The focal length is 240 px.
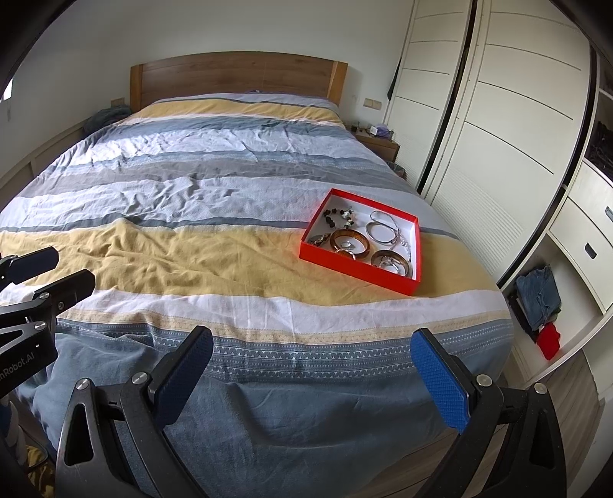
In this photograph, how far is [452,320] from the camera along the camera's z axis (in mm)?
331

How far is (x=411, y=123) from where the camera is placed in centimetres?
151.6

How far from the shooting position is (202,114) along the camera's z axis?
44.97 inches

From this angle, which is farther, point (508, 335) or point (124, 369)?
point (508, 335)

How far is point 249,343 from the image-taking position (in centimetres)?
25.6

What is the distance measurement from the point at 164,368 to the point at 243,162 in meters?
0.675

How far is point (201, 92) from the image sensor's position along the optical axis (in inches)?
54.59

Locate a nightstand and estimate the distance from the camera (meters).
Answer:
(377, 144), 1.686 meters

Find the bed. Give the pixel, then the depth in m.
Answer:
[192,238], 0.380 m

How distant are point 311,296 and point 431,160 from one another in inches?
61.06

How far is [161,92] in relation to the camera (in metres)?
1.268

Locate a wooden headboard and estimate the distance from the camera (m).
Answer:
(238, 73), 1.353 m

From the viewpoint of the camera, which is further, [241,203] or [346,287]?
[241,203]

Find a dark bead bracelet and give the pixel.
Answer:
(339, 217)

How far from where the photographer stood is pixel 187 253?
0.352 meters

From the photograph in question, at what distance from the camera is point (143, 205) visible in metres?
0.423

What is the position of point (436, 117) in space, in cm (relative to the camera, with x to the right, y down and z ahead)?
(85.4, -98.8, 123.7)

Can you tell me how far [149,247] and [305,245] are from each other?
0.901 ft

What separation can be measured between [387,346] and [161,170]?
0.701 metres

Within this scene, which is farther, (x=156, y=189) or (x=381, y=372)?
(x=156, y=189)

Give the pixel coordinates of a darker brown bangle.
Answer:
[391, 254]

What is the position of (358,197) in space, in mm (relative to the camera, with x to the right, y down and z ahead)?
(102, -140, 501)

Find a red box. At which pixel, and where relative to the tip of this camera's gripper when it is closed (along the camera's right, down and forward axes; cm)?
[356, 269], offset (6.9, -2.3, 23.7)
